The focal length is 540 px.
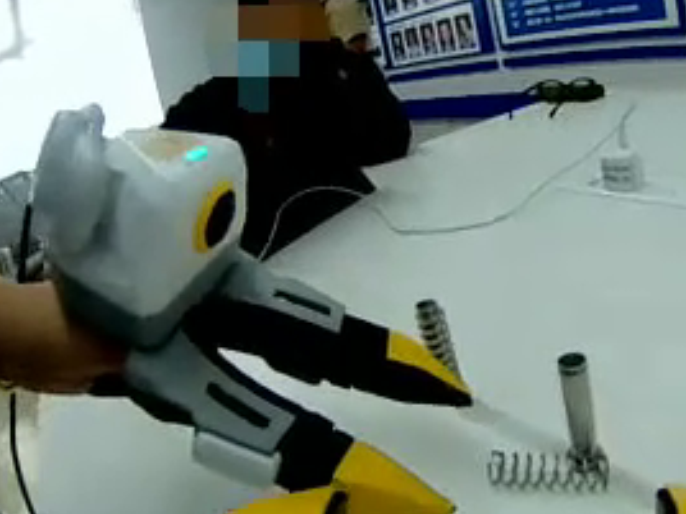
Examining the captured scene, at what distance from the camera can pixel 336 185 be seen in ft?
2.39

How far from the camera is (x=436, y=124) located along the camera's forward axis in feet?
12.36

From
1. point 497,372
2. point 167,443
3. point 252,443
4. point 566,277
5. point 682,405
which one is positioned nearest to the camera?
point 252,443

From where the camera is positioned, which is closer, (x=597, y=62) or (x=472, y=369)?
(x=472, y=369)

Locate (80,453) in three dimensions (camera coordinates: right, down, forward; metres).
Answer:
(-0.203, 0.140, 0.346)

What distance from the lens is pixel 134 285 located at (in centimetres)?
17.2

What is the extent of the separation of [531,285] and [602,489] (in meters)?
0.20

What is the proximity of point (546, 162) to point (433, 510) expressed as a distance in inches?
22.56

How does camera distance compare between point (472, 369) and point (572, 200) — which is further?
point (572, 200)

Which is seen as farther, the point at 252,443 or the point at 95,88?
the point at 95,88

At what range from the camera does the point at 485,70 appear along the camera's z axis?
3082 millimetres

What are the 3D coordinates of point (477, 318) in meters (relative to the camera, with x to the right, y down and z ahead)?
(0.091, 0.042, 0.358)

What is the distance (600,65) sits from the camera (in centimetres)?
232.2

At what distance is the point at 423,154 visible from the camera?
902 mm

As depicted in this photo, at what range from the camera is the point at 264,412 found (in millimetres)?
191

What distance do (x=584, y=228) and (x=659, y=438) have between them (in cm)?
26.8

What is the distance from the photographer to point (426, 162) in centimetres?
84.9

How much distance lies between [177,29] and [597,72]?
3.65m

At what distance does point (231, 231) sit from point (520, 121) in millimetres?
882

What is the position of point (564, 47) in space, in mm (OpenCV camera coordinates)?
(1101, -1108, 2472)

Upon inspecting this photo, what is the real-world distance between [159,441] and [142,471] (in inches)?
1.21

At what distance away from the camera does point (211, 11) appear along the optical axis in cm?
450.4

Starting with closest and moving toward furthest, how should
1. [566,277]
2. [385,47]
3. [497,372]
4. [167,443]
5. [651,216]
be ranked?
[497,372] < [167,443] < [566,277] < [651,216] < [385,47]
